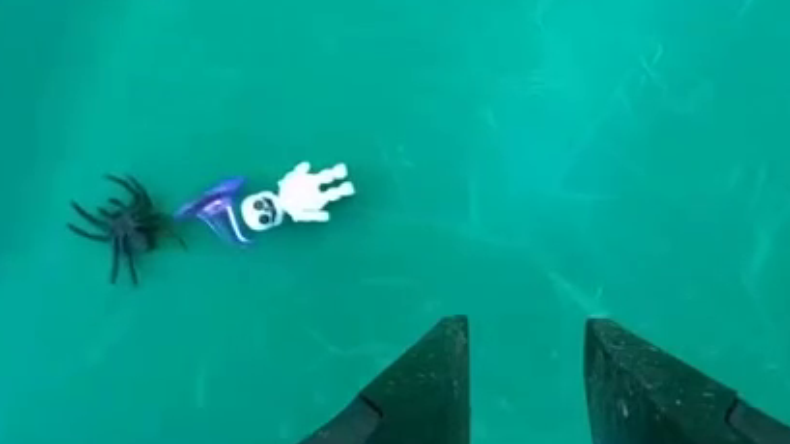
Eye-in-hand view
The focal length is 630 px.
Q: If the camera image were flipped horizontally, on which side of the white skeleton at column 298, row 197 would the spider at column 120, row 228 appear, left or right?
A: right
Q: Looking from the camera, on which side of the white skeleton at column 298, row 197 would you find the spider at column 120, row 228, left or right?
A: left
